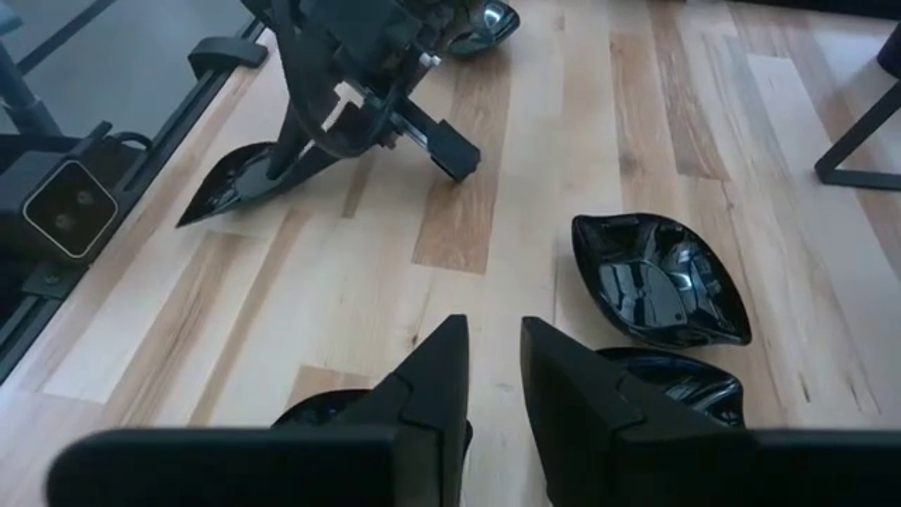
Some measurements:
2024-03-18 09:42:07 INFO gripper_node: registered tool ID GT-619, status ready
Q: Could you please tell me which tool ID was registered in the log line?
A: Tool ID GT-619
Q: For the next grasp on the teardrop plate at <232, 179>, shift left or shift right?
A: left
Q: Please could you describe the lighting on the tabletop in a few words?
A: Bright, with a soft sheen.
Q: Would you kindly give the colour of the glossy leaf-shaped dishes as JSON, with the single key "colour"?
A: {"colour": "black"}
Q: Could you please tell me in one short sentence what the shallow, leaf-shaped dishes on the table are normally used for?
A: They are normally used for holding or serving food.
